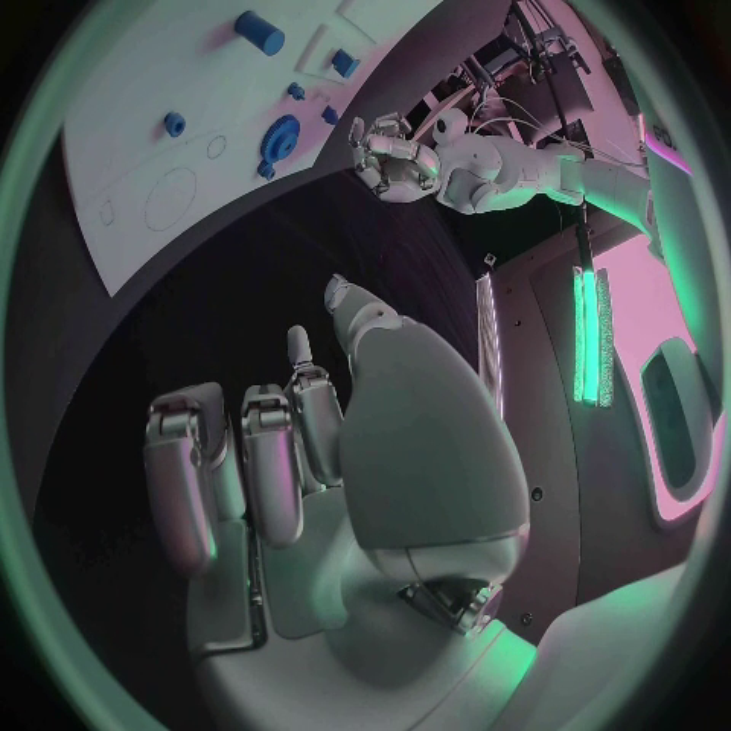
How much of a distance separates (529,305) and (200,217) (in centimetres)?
252.2

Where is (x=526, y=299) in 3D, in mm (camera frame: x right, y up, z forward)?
(1820, 582, 1771)

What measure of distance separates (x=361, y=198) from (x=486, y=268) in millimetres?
2465

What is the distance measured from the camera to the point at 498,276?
234.9 cm

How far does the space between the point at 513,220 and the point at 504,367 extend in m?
1.73

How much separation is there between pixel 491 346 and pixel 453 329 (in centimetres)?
69.7

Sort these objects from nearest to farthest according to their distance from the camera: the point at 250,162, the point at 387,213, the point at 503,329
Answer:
the point at 250,162, the point at 387,213, the point at 503,329

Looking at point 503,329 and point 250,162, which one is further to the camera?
point 503,329

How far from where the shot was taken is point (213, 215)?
9.14 inches

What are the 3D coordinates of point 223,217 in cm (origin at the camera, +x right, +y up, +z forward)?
(-22.3, 19.4, 25.6)

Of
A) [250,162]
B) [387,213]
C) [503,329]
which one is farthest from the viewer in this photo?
[503,329]

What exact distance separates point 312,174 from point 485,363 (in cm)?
194.1

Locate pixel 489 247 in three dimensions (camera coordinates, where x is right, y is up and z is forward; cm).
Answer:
(181.8, 132.9, 236.6)

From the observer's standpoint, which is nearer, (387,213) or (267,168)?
(267,168)

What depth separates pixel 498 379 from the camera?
1.57 m

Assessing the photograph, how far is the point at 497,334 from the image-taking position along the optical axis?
1864 millimetres

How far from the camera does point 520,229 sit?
6.529ft

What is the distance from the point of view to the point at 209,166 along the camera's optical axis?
143mm

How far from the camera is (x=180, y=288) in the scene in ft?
0.79

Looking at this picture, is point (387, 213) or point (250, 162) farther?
point (387, 213)

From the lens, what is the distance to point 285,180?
1.087 feet

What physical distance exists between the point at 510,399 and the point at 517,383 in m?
0.14

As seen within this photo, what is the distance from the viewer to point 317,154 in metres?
0.32
